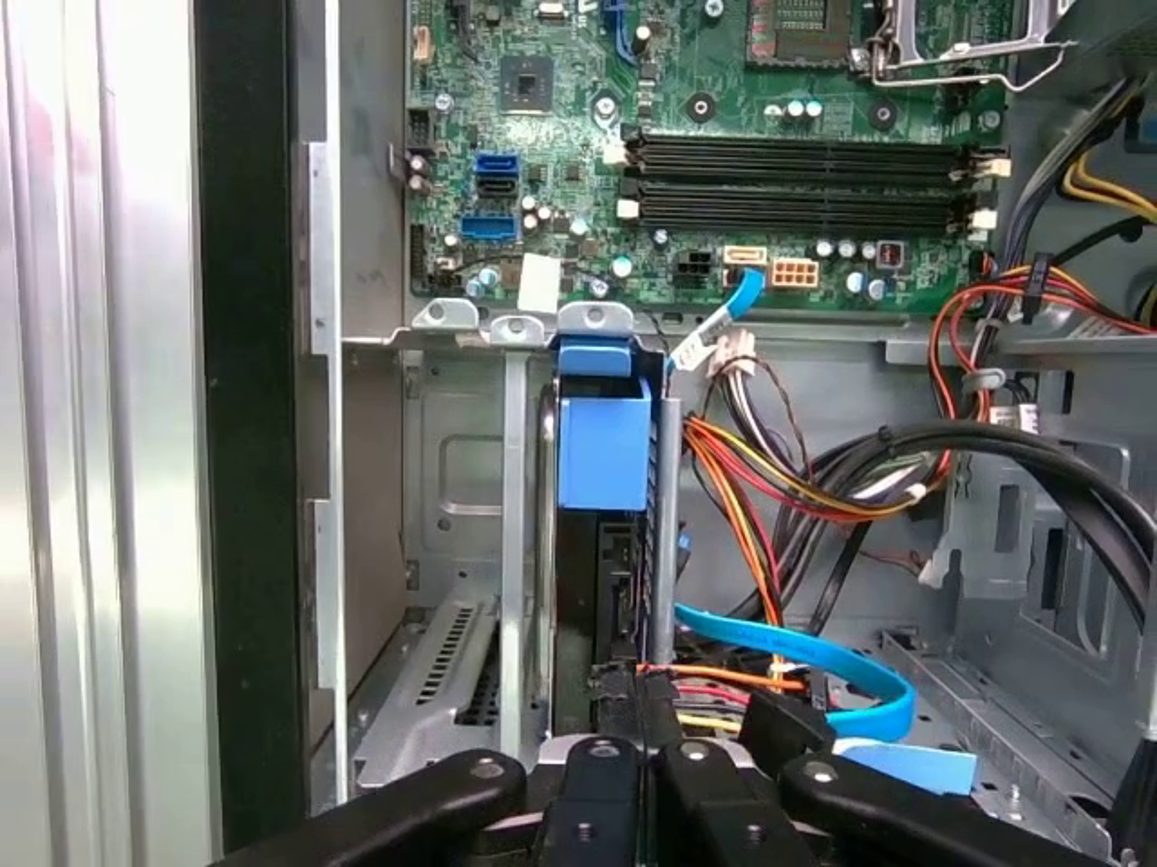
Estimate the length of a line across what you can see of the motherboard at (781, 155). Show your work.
Actual size ≈ 23.4 cm
Edge pixels: (406, 149), (1006, 159)
Size in pixels = √((1006 − 406)² + (159 − 149)²) = 600 px
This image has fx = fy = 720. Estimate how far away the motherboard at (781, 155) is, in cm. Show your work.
Distance = focal length × actual size ÷ size in pixels = 720 × 23.4 ÷ 600 = 28.1 cm
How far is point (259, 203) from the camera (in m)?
0.144
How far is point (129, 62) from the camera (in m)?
0.307
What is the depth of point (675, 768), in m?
0.108
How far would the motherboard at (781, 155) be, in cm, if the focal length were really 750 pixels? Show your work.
Distance = focal length × actual size ÷ size in pixels = 750 × 23.4 ÷ 600 = 29.2 cm
